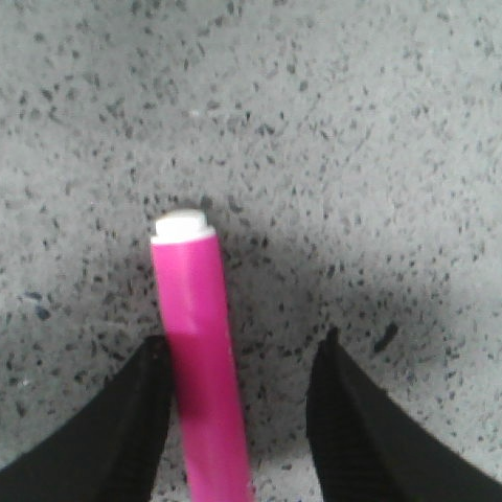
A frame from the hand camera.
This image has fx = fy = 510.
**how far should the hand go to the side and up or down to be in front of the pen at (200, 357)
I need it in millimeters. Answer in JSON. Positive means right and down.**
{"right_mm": -9, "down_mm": -8}

